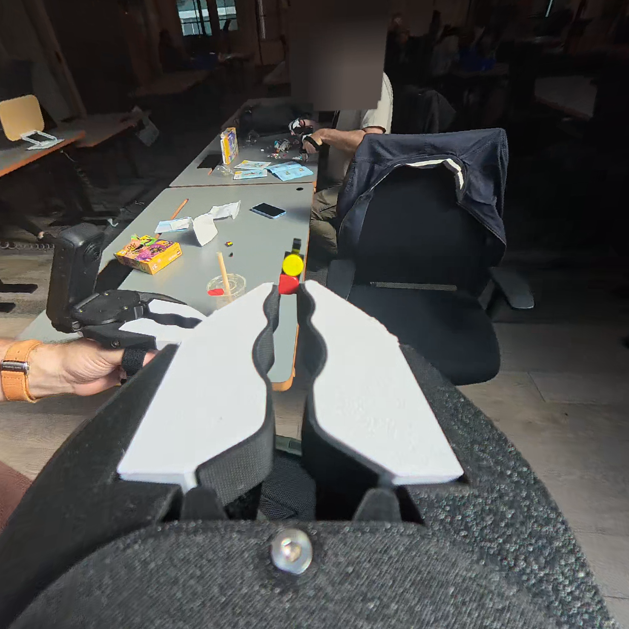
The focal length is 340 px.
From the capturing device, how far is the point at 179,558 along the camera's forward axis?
0.05 meters

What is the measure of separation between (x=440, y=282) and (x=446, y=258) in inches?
4.66

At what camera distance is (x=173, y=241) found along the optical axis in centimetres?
114.5

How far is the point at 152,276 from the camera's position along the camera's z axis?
108.0 cm

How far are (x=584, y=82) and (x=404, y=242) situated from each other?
2964mm

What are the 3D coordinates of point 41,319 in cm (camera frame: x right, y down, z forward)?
(-78.5, 1.4, 91.9)

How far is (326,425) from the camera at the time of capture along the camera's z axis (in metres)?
0.07

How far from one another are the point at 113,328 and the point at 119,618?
32.6cm

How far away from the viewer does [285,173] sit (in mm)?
1755

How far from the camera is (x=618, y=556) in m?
1.14

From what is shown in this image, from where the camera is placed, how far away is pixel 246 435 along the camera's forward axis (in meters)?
0.07

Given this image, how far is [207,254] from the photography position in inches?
46.34

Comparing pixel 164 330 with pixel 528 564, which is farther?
pixel 164 330

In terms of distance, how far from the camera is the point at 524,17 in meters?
4.99

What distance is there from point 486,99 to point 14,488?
222.83 inches

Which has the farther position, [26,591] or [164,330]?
[164,330]

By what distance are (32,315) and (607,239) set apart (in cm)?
383.0

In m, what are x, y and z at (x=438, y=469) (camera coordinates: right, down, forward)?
(0.023, 0.029, 0.067)

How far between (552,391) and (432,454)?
1.86m

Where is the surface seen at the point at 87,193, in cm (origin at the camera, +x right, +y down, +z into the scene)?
(-215.3, -113.4, 305.2)
